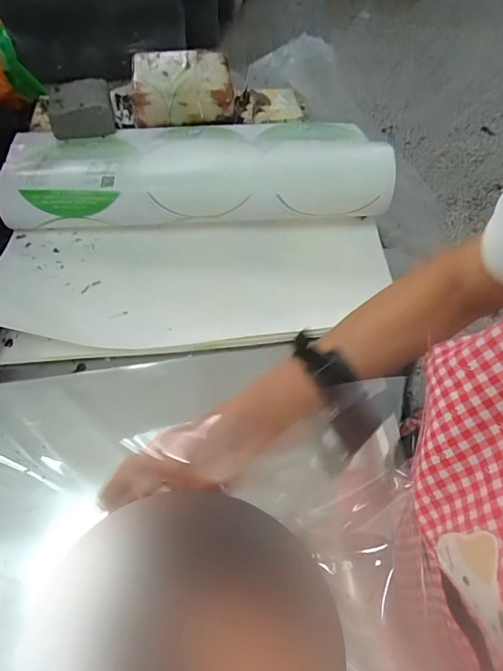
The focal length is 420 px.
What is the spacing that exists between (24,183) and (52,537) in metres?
0.412

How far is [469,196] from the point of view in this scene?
1568 millimetres

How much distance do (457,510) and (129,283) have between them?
1.365 ft

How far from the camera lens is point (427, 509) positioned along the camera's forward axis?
0.834 feet

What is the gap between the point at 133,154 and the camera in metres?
0.559

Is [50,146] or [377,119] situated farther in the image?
[377,119]

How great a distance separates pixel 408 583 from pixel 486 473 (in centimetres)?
22.4

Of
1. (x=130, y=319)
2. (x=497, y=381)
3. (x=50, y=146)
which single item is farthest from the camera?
(x=50, y=146)

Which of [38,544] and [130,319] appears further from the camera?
[130,319]

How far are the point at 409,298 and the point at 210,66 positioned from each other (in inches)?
19.93

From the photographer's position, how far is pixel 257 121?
2.176 feet

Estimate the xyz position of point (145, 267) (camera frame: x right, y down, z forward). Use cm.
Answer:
(-13.1, -8.4, 52.4)

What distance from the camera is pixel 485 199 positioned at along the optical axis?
1548 mm

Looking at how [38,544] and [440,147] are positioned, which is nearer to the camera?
[38,544]

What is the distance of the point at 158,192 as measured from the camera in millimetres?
521

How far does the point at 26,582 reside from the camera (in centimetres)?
40.5

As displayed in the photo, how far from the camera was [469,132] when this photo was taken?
1738 mm

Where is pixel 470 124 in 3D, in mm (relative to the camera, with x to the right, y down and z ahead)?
(909, -876, 1754)

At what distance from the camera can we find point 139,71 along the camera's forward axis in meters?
0.620

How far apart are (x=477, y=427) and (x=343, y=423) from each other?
5.81 inches

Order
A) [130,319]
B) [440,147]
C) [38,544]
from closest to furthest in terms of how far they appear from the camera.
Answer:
[38,544] < [130,319] < [440,147]

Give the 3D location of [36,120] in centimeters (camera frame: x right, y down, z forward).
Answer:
(-32.6, -32.6, 64.1)

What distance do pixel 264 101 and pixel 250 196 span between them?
0.252 meters
